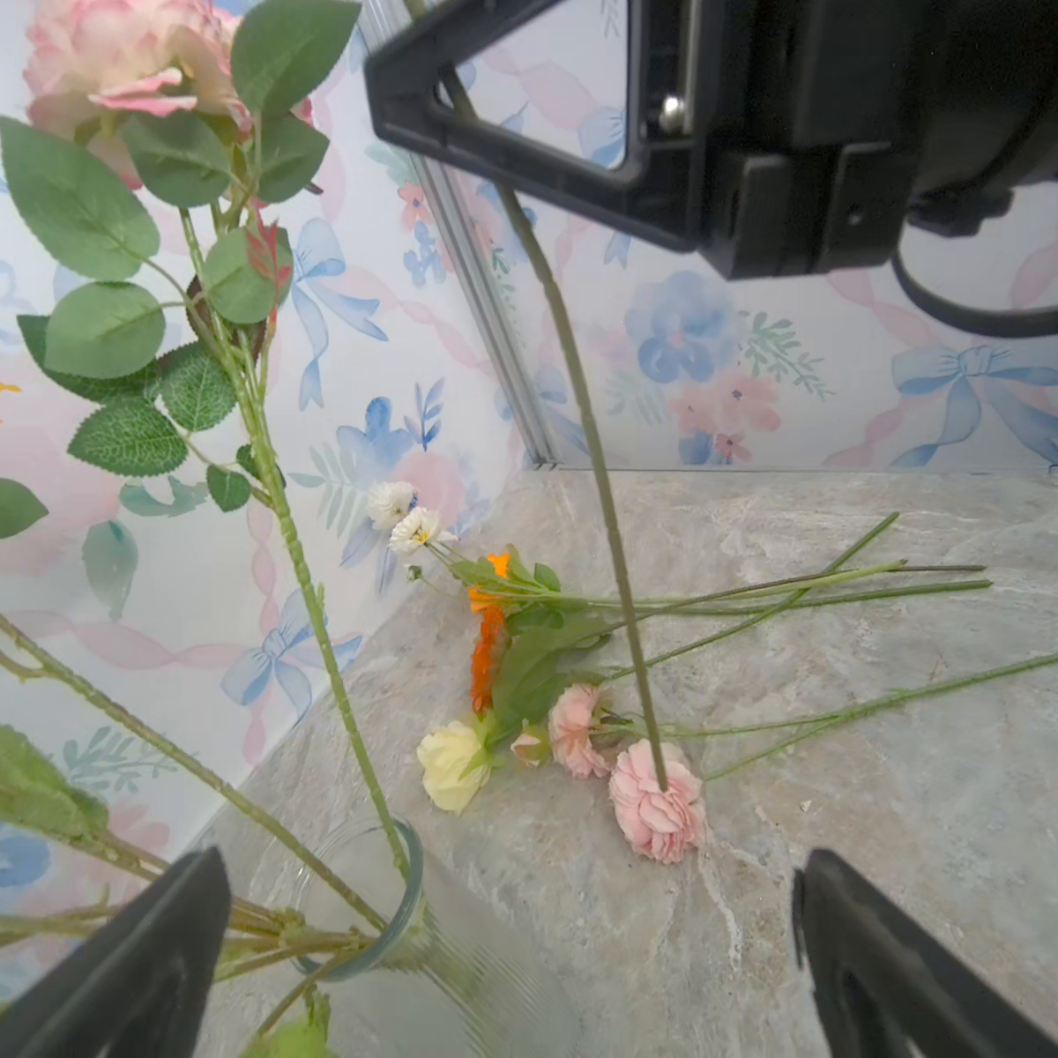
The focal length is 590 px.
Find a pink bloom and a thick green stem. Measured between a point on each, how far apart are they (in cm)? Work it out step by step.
Pink bloom: at (659, 821), depth ~ 39.6 cm
Thick green stem: at (895, 699), depth ~ 43.4 cm
Gap across the image ~ 19.4 cm
Depth gap = 43.4 - 39.6 = 3.8 cm
Distance = sqrt(gap across the image**2 + depth gap**2) = sqrt(19.4**2 + 3.8**2) = 19.8 cm
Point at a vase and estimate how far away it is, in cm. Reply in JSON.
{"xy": [448, 989], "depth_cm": 28.4}
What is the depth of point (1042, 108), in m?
0.115
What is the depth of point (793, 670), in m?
0.489
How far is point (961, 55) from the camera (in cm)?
10.9
